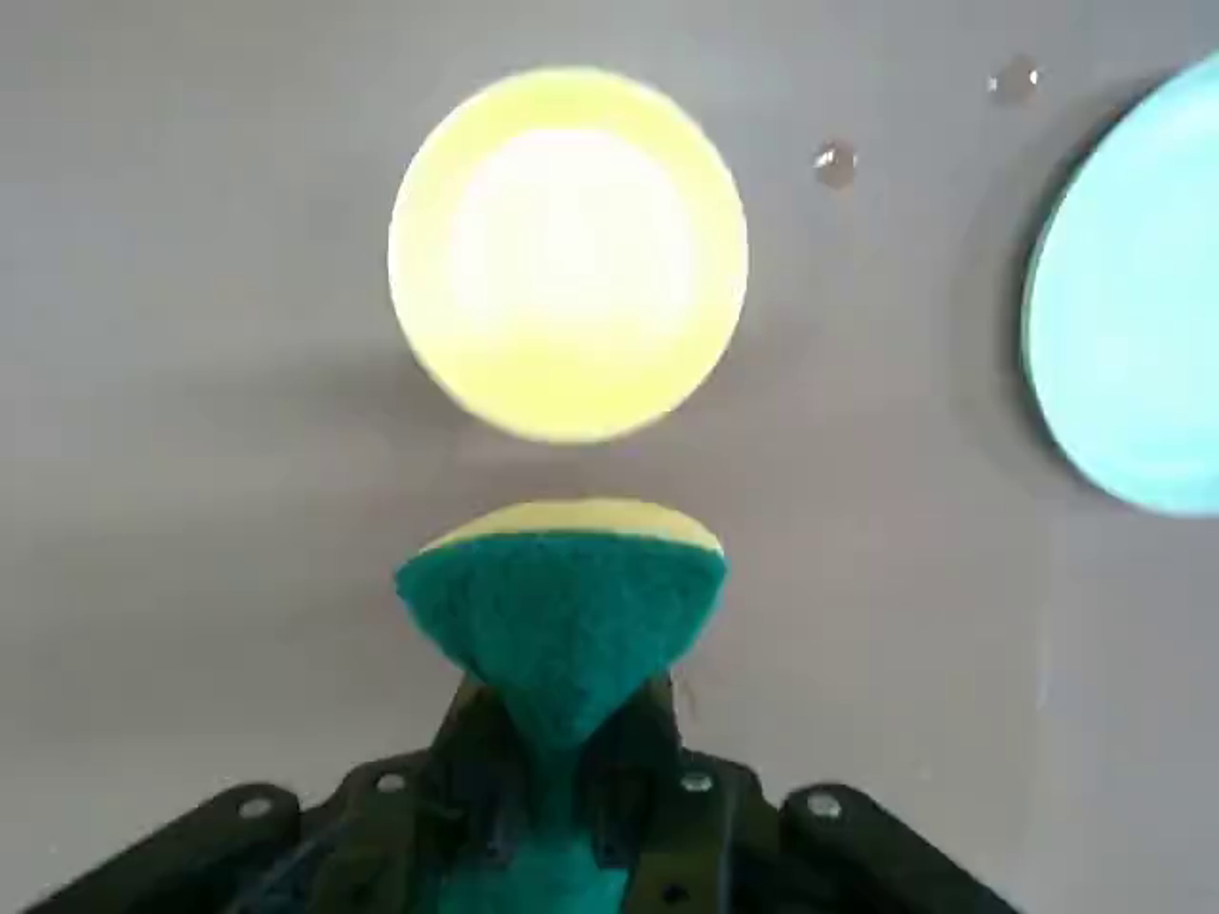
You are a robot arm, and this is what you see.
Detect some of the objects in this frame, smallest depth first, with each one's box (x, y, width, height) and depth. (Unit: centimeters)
yellow plastic cup: [389, 69, 360, 375]; 28.1 cm
light blue plate: [1023, 55, 196, 459]; 30.6 cm

